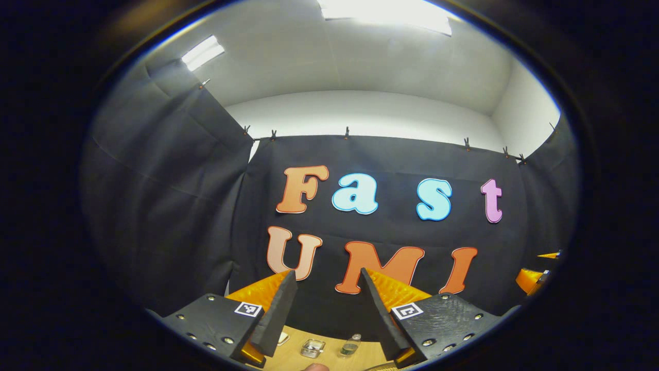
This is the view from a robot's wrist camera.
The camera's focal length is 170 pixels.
Need depth of the spot at pixel (275, 196) from the camera. Use centimeters. Answer: 85.8 centimeters
Estimate the camera's range to the spot at pixel (257, 163). Use centimeters. Answer: 100.8 centimeters
Tell me how far into the scene the spot at pixel (432, 253) sits, measured from the camera. Use centimeters. Answer: 54.1 centimeters
Please report the distance between the lens and the spot at pixel (464, 226). Use centimeters. Answer: 54.1 centimeters
Tell me how far into the scene the spot at pixel (378, 144) sits, measured from the camera. Use centimeters. Answer: 85.7 centimeters
depth of the spot at pixel (228, 169)
Use centimeters. Answer: 87.7 centimeters
Between the spot at pixel (464, 226) and the spot at pixel (257, 163), what's the distance? Use centimeters. Answer: 124.0 centimeters
